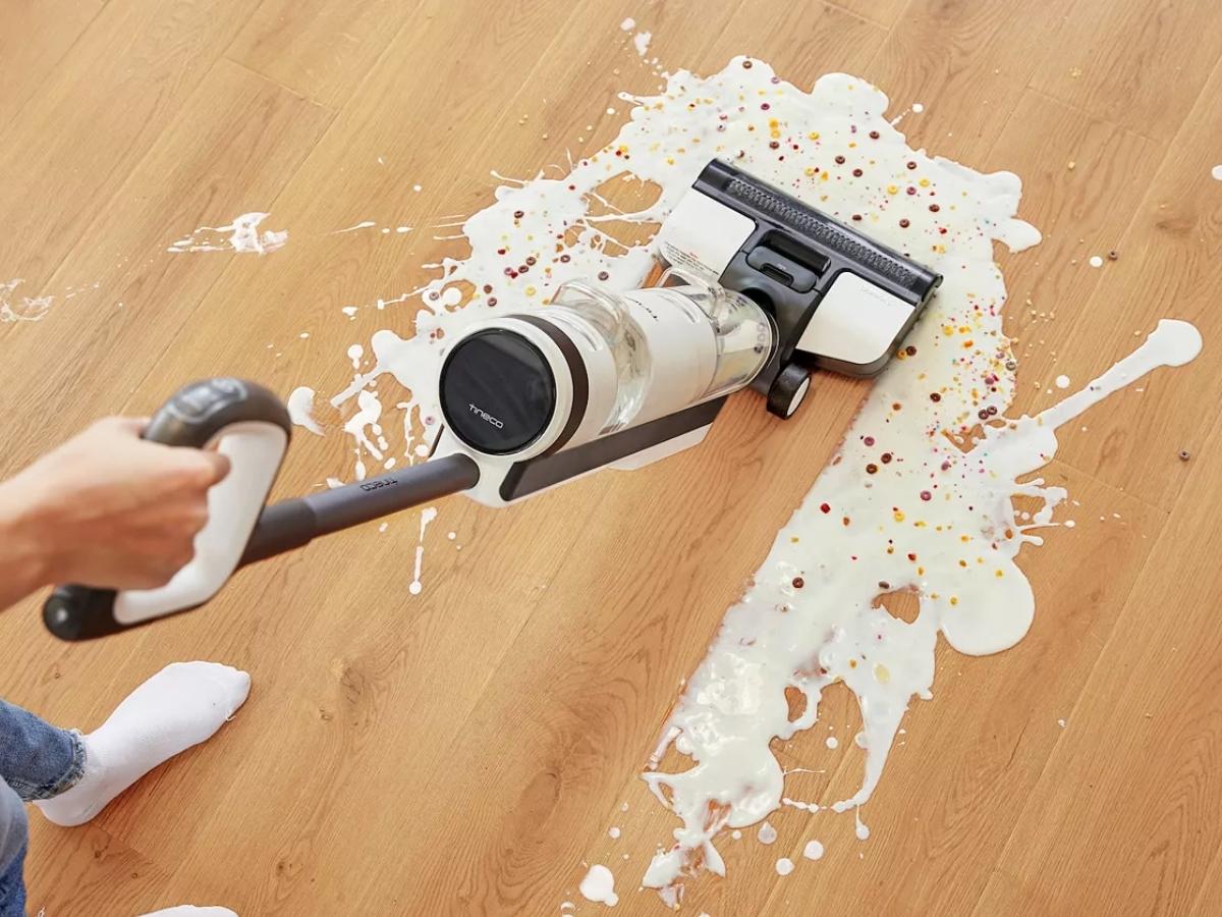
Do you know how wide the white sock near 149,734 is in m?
0.08
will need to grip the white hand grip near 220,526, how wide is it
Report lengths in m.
0.03
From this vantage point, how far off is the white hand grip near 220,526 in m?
1.27
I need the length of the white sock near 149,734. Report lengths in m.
0.24
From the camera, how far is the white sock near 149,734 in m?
1.86
